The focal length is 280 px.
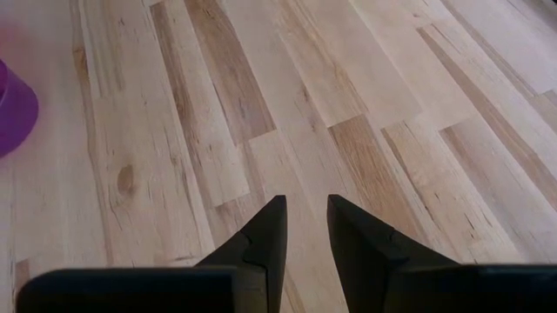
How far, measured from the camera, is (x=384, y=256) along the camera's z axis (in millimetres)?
62

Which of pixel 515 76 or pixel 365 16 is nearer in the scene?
pixel 515 76

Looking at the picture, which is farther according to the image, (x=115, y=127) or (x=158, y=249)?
(x=115, y=127)

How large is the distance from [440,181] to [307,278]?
0.141 m

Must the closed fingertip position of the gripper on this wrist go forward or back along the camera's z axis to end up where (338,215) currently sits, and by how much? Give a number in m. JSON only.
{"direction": "back", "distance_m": 0.021}

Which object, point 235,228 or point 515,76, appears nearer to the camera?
point 235,228

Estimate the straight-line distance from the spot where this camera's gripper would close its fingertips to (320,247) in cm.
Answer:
14.0

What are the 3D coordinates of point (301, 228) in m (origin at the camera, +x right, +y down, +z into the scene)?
(0.015, 0.060, 0.242)

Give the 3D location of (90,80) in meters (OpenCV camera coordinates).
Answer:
(-0.225, -0.090, 0.326)

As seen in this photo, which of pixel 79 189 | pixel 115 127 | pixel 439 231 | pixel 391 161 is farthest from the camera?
pixel 115 127

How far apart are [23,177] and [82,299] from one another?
1.147 feet

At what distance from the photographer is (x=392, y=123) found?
10.56 inches

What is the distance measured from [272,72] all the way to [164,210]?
0.176m

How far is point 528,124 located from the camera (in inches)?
10.00

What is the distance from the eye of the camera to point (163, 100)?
0.305 meters

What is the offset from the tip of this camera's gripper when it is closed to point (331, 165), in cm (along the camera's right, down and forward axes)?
(3.3, -1.1, 15.0)

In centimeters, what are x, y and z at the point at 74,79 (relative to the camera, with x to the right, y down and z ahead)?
(-24.6, -9.2, 32.9)

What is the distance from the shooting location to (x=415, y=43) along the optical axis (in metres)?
0.298

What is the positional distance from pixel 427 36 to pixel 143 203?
336mm

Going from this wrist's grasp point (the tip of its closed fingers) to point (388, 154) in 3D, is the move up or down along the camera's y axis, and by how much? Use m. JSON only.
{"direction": "up", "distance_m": 0.022}

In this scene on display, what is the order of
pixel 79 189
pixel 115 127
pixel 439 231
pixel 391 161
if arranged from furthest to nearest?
pixel 115 127 → pixel 79 189 → pixel 391 161 → pixel 439 231

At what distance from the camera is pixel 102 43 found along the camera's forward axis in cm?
34.6

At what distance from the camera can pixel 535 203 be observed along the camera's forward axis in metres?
0.230

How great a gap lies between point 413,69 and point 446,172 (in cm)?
11.2

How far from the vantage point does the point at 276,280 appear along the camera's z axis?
0.237 feet

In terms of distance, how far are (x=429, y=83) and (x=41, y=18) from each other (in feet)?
1.609

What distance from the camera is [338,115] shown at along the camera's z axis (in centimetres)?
27.7
